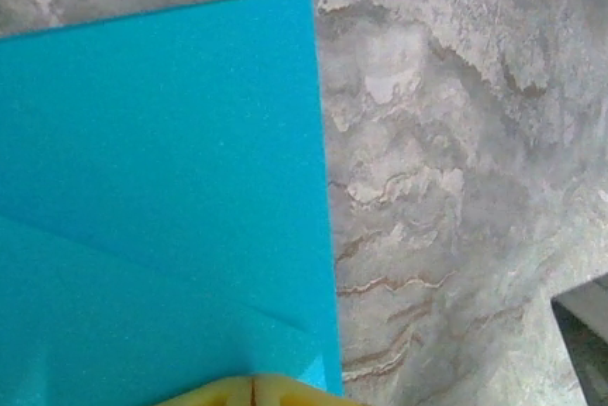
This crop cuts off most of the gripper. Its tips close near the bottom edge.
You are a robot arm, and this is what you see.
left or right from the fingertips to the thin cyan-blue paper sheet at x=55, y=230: left
